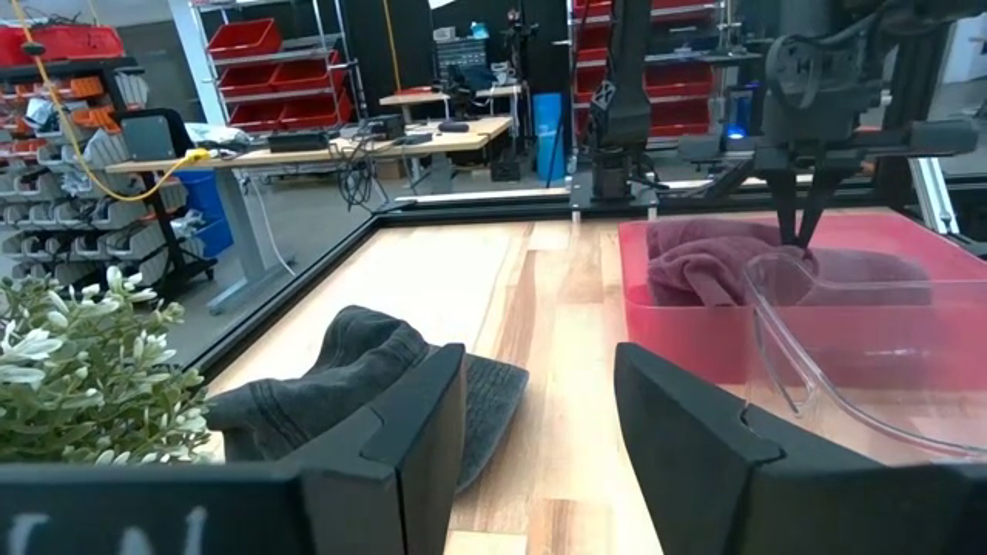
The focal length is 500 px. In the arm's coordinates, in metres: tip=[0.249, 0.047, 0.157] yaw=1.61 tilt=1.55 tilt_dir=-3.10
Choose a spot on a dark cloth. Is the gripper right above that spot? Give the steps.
Dark cloth: at (272, 415)
Spot straight below the gripper: below the image
Gap right in the image: about -0.152 m
Gap up in the image: about 0.142 m
Image right, in the arm's axes = (cos(yaw), sin(yaw)) = (cos(1.61), sin(1.61)) = (-0.039, 0.999)
Image up, in the arm's axes = (-sin(yaw), cos(yaw)) = (-0.999, -0.039)
Move = gap right * image right + gap up * image up = -0.152 * (-0.039, 0.999) + 0.142 * (-0.999, -0.039) = (-0.136, -0.157) m
New position = tip + move = (0.249, 0.047) + (-0.136, -0.157) = (0.113, -0.110) m
Length of the move = sqrt((-0.136)^2 + (-0.157)^2) = 0.208 m
Lined up (within 0.02 m)? 0.208 >= 0.02, so no
